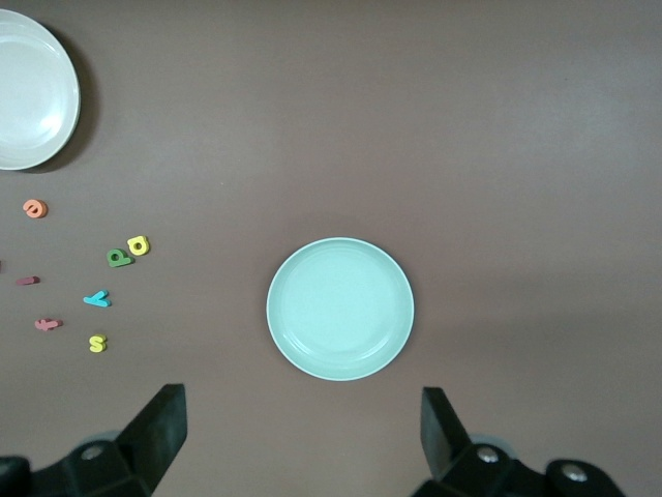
- Tell me the distance from the viewpoint to the surface at (23, 417).
- 600 mm.
- Could you check if the surface at (97, 129) is closer to the camera than 400 mm? (Y/N)
- N.
- Estimate, in the real 3D scene, the distance from the surface at (411, 288) to the surface at (97, 129).
- Looks like 480 mm.
